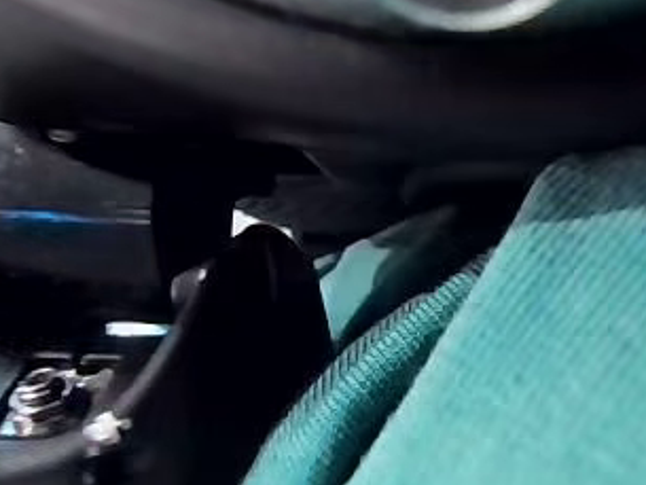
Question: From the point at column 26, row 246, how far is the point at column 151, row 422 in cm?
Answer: ~2.1 cm.

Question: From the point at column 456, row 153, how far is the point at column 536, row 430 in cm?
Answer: ~2.3 cm.

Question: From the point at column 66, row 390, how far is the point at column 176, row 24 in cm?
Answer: ~3.6 cm.

